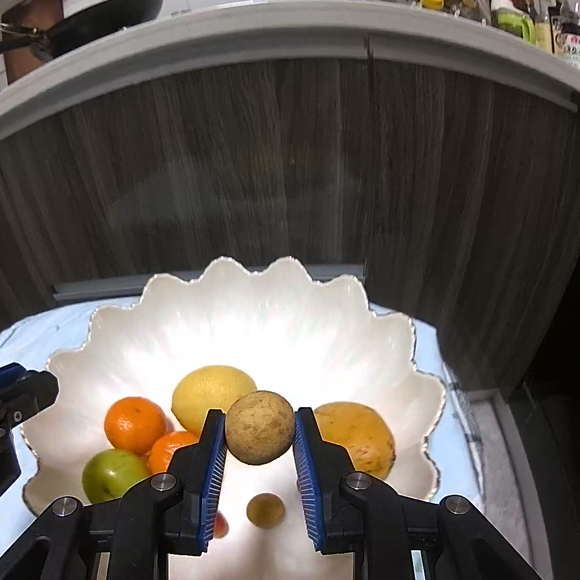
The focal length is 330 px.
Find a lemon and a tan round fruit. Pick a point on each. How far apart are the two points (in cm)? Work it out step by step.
Lemon: pixel (213, 394), depth ≈ 21.0 cm
Tan round fruit: pixel (258, 425), depth ≈ 10.6 cm
Gap across the image ≈ 3.0 cm
Depth gap = 21.0 − 10.6 = 10.4 cm
Total distance = √(gap across the image² + depth gap²) = √(3.0² + 10.4²) = 10.8 cm
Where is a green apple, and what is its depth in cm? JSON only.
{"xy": [113, 475], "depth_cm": 17.4}
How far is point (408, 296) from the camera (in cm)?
51.5
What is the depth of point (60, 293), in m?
0.576
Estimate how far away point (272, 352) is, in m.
0.293
